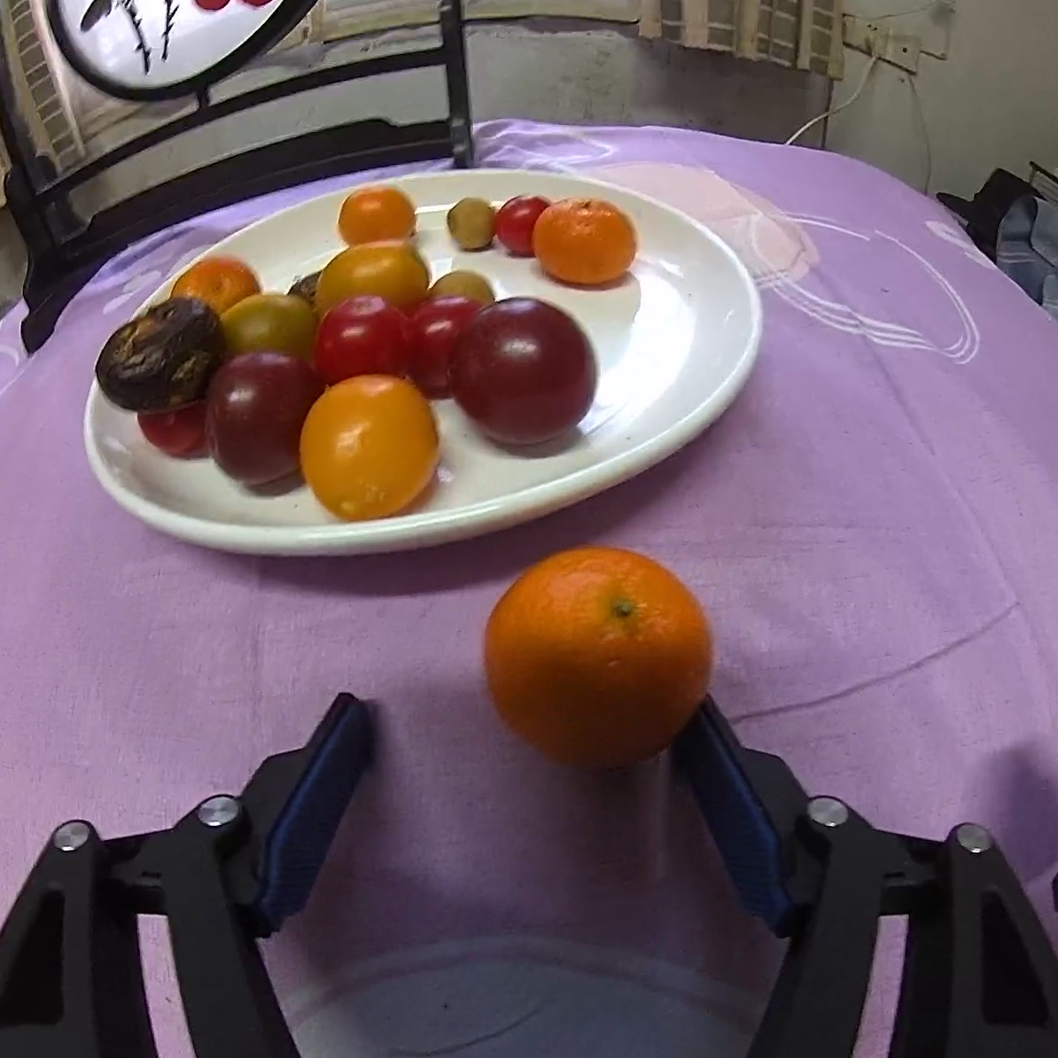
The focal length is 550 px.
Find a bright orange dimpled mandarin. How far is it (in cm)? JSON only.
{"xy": [596, 645], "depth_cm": 9.2}
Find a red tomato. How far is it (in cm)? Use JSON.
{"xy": [364, 337], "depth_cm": 13.4}
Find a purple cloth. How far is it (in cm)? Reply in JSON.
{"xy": [936, 548], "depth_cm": 14.1}
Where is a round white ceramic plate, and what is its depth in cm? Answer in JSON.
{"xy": [674, 332], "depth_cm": 18.2}
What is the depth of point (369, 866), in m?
0.102
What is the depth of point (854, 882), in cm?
5.5
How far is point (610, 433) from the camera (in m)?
0.155
